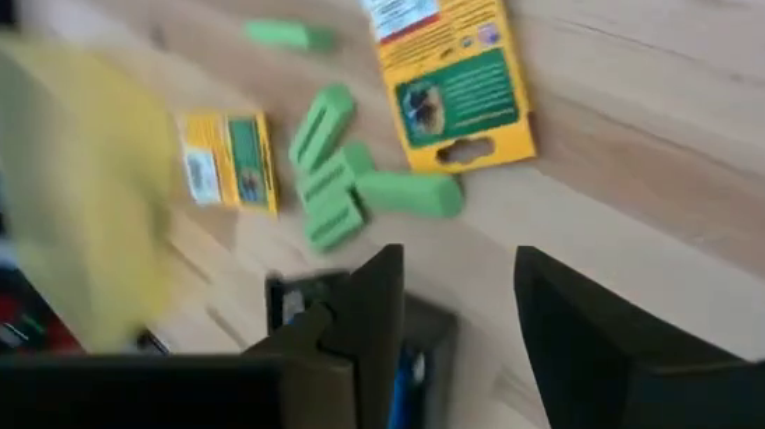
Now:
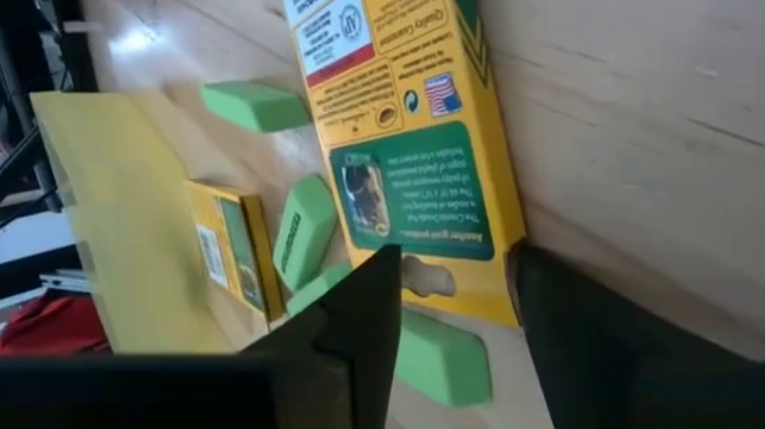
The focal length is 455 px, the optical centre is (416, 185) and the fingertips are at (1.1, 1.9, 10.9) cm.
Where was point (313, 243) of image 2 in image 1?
[335, 129]
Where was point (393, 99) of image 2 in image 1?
[453, 43]
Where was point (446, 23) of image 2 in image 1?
out of view
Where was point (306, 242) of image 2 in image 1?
[328, 129]
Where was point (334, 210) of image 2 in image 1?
[356, 103]
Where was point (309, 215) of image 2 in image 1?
[335, 108]
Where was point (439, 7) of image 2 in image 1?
out of view
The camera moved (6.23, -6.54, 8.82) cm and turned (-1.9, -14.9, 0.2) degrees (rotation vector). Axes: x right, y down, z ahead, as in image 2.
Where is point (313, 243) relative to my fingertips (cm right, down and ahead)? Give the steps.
Same point in image 1: (335, 129)
Lens distortion: small
Without the rotation = (335, 129) rotated by (1.9, 14.9, -0.2) degrees = (454, 114)
Parallax in x = 454 - 313 = 141 px
Pixels from centre = 454 - 416 = 38 px
Depth = (focal length × move right - pixels from centre × move ahead) / parallax = (455 × 6.23 - 38 × 8.82) / 141 = (2834.65 - 335.16) / 141 = 2499.49 / 141 = 17.7 cm
Right of the camera = (x - centre x) × depth / focal length = (313 - 416) × 17.7 / 455 = -4.0 cm
Down from the camera = (y - centre y) × depth / focal length = (243 - 185) × 17.7 / 455 = 2.3 cm
Offset = (right, down, depth) - fingertips = (-4.0, 2.3, 17.7) - (1.1, 1.9, 10.9) = (-5.1, 0.4, 6.8) cm
If I closed now, would that point be between the fingertips? no
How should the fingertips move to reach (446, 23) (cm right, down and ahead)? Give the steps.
Same point in image 1: out of view, so can't triangulate
Estimated depth ≈ 9.8 cm
Right of the camera = (x - centre x) × depth / focal length = (446 - 416) × 9.8 / 455 = 0.6 cm
Down from the camera = (y - centre y) × depth / focal length = (23 - 185) × 9.8 / 455 = -3.5 cm
Offset = (right, down, depth) - fingertips = (0.6, -3.5, 9.8) - (1.1, 1.9, 10.9) = (-0.5, -5.4, -1.1) cm
If I closed now, would that point be between the fingertips? no
